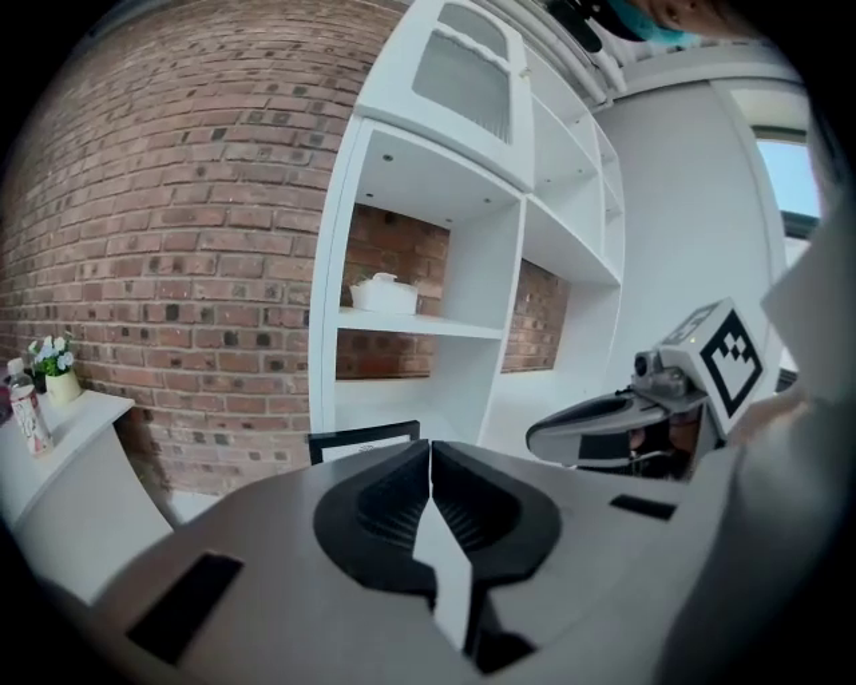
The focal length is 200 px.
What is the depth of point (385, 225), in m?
0.498
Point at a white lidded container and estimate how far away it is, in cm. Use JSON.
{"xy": [380, 293], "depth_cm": 34.1}
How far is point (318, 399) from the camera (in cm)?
22.0
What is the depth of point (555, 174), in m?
0.523
